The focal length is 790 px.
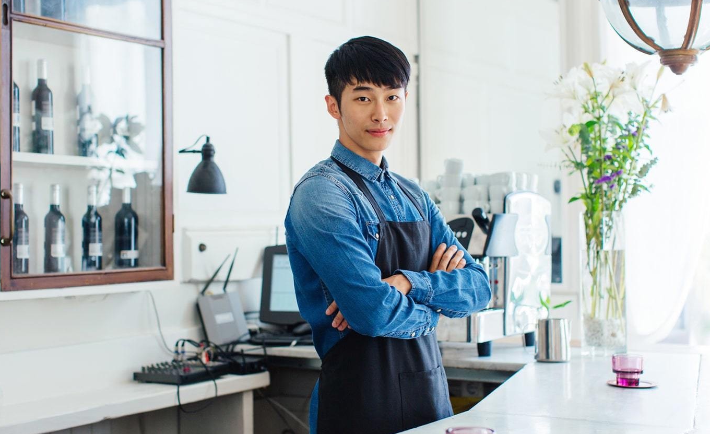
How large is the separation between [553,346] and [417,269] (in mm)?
746

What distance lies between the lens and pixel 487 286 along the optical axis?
207 centimetres

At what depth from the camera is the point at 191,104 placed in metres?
3.20

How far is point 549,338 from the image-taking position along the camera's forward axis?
250 cm

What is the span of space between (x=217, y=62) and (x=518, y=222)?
1.41m

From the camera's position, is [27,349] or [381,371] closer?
[381,371]

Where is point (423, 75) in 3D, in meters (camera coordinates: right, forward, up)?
(0.38, 4.33, 0.77)

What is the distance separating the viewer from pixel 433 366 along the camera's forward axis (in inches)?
76.7

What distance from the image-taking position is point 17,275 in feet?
7.56

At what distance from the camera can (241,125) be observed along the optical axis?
3405mm

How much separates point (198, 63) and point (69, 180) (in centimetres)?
89

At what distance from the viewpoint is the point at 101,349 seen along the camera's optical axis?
9.13 ft

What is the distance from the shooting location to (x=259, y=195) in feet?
11.4

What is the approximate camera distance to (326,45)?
3.81m

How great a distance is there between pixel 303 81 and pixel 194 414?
62.5 inches

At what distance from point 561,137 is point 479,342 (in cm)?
75

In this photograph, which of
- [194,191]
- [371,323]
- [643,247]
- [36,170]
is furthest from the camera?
[643,247]

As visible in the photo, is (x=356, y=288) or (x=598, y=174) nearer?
(x=356, y=288)

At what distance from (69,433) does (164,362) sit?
0.40m

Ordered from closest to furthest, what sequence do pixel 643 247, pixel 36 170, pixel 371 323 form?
pixel 371 323 → pixel 36 170 → pixel 643 247

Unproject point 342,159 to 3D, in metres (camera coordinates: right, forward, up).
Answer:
(-0.03, 1.97, 0.14)

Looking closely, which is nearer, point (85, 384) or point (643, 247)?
point (85, 384)

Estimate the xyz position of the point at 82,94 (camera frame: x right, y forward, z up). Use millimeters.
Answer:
(-895, 2592, 401)
